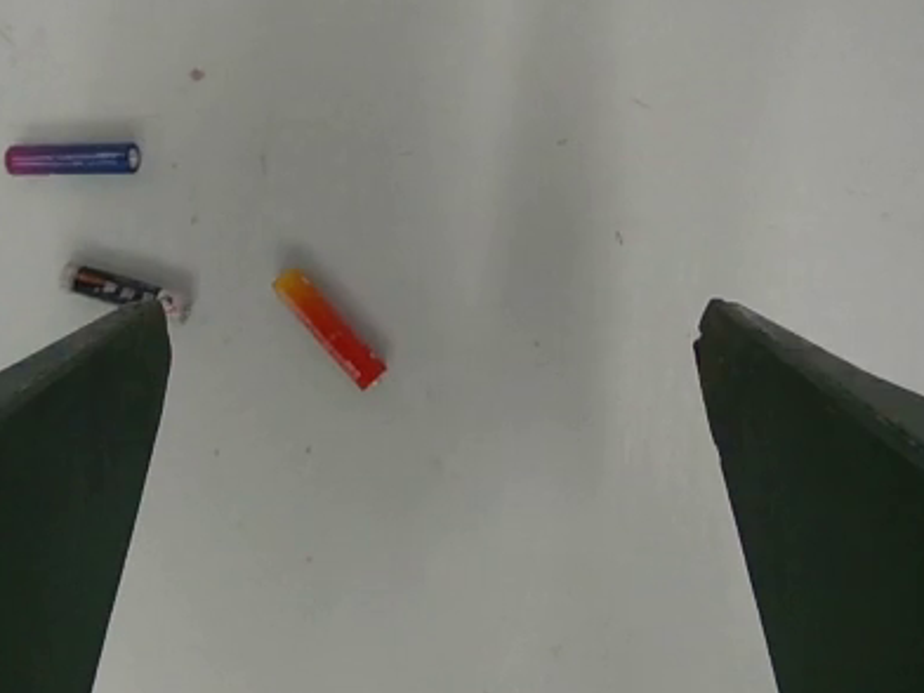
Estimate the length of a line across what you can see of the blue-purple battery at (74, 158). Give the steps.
Actual size: about 4.5 cm
Opposite edges: (5, 160), (140, 157)
Size in pixels = sqrt((140 - 5)^2 + (160 - 157)^2) = 135 px
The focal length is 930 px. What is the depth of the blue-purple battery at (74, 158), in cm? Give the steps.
Distance = focal length * actual size / size in pixels = 930 * 4.5 / 135 = 31.0 cm
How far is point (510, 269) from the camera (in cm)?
28.0
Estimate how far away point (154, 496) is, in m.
0.289
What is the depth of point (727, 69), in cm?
27.6
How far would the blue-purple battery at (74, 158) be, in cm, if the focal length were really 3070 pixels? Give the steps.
Distance = focal length * actual size / size in pixels = 3070 * 4.5 / 135 = 102.3 cm
